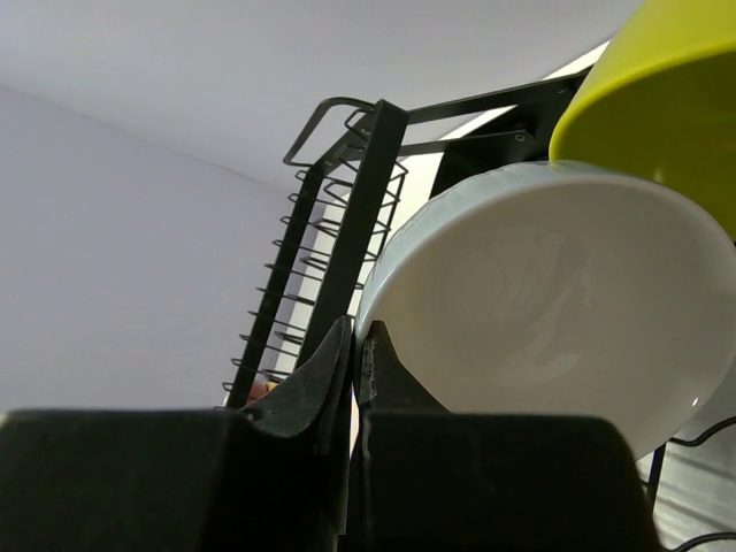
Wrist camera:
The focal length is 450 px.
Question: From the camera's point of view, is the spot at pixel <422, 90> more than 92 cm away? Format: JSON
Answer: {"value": false}

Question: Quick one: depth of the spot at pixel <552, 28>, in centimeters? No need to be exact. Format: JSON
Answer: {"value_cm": 31}

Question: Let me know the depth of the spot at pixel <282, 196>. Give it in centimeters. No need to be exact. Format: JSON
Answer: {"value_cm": 93}

